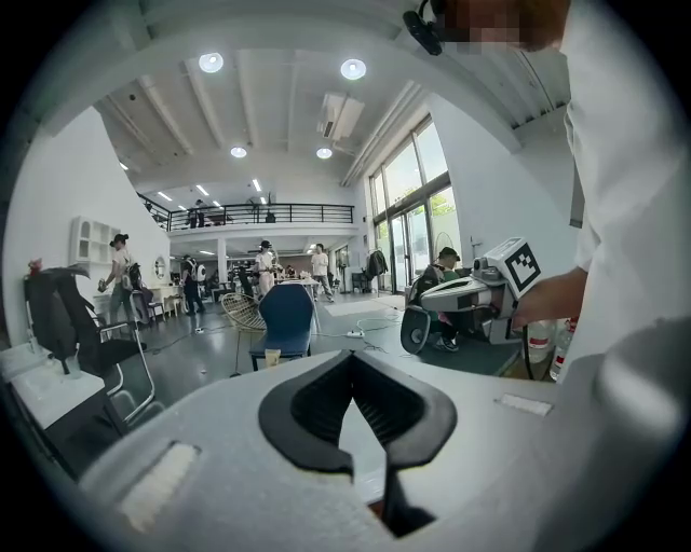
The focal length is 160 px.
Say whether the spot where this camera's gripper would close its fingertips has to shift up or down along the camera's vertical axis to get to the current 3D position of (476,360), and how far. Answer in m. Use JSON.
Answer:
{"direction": "down", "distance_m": 0.789}

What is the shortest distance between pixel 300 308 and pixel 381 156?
5508 mm

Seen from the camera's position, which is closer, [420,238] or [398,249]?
[420,238]

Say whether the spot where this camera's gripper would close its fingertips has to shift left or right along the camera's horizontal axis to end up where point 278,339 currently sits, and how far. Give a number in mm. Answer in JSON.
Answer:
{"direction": "left", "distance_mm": 536}

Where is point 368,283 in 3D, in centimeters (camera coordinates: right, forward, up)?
(78.7, 604.5, -43.5)

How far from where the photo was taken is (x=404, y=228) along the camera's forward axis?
4.326 m

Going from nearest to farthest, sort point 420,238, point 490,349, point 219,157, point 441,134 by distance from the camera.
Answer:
point 490,349 < point 441,134 < point 420,238 < point 219,157

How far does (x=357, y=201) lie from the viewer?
6368mm

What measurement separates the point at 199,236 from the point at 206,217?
2.908 feet

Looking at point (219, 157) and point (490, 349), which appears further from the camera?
point (219, 157)

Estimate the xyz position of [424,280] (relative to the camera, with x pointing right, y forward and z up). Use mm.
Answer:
(713, 1420, -87)

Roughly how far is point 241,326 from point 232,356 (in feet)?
2.534

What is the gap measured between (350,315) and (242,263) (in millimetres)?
5293

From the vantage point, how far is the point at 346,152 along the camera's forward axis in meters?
4.976

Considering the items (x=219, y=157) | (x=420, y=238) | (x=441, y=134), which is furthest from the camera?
(x=219, y=157)

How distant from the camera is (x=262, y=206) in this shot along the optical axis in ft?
18.982

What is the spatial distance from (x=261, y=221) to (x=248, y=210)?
0.678 m

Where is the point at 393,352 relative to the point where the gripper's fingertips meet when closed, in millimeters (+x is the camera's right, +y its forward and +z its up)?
(489, 1515, -825)

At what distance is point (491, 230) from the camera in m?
1.894

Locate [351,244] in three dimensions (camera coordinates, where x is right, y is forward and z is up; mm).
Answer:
(160, 6974, 1189)

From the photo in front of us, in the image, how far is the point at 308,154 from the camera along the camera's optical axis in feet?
18.611

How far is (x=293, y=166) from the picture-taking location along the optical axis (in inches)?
224.47

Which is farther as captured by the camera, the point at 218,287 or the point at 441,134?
the point at 218,287

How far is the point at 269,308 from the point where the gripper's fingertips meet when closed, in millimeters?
1343

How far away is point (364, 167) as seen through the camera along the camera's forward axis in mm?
5482

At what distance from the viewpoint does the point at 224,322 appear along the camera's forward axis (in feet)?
8.809

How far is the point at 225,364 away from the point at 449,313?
6.650 ft
